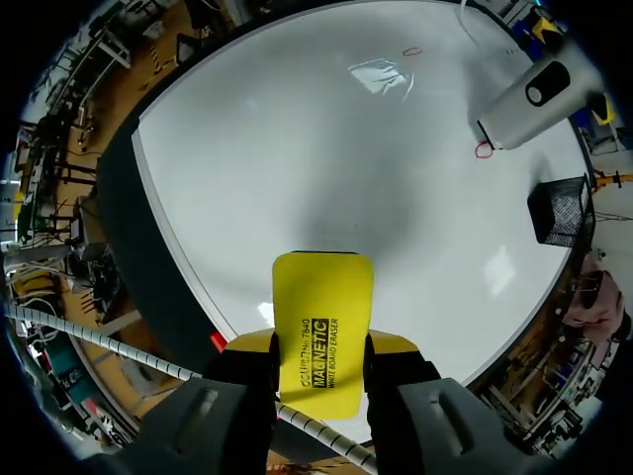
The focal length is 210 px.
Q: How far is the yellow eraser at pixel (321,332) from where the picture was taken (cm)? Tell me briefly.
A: Somewhere near 9.2 centimetres.
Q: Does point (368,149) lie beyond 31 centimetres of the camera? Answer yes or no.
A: No.
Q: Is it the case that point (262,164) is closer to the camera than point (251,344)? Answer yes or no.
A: No.
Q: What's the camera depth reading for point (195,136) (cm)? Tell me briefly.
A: 17.8 centimetres from the camera.
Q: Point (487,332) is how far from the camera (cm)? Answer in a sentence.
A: It's about 18.7 centimetres away.
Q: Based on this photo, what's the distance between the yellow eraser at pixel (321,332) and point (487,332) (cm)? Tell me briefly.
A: roughly 24.4 centimetres
